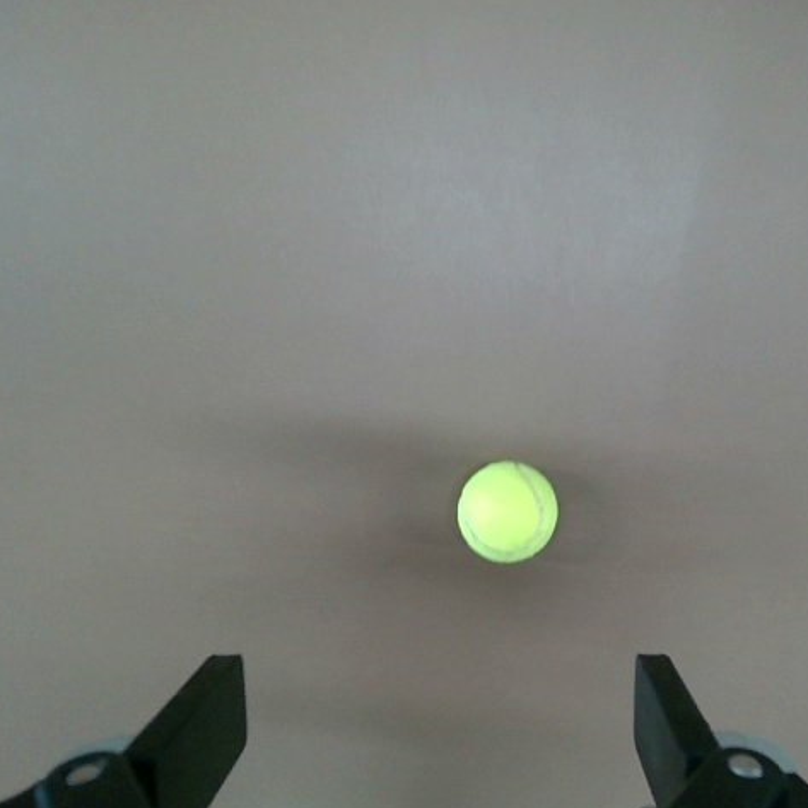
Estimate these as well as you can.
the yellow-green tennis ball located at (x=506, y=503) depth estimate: 42.2 centimetres
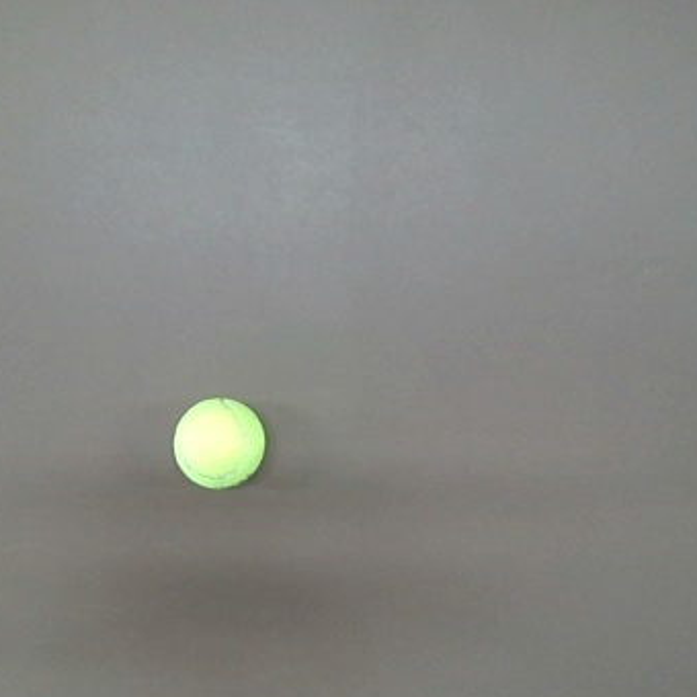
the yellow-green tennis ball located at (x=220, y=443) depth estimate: 56.3 centimetres
